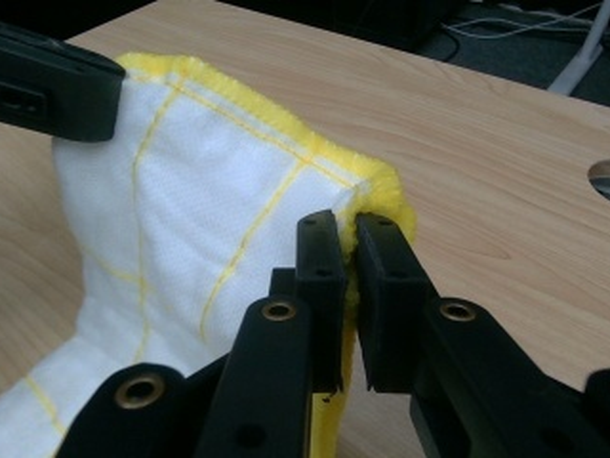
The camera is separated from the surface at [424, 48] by 166.3 centimetres.
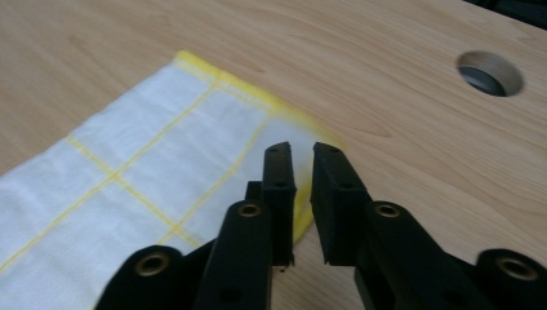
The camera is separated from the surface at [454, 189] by 16.2 centimetres.
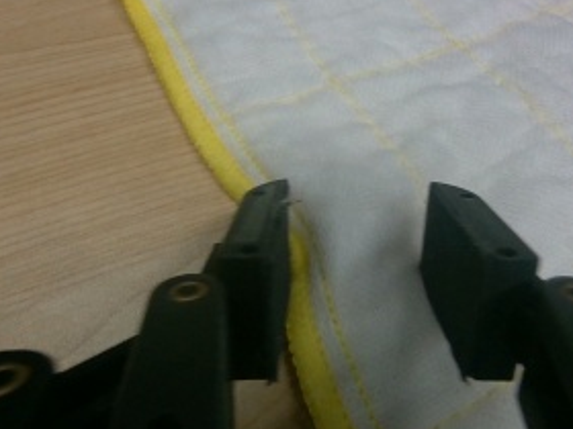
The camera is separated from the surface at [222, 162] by 12.6 centimetres.
